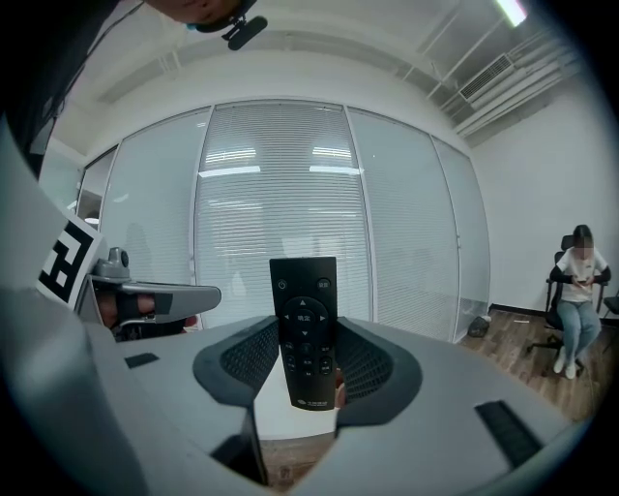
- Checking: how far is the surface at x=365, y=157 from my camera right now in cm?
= 92.1
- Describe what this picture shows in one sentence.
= A fisheye view from a gripper shows its two dark jaws holding a black remote control in a room with glass partitions and blinds, while a person sits on a chair at the right.
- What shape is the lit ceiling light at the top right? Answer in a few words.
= A long, thin strip
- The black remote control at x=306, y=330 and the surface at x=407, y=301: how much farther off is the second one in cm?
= 79.2
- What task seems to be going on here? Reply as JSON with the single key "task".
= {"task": "gripping a remote control"}
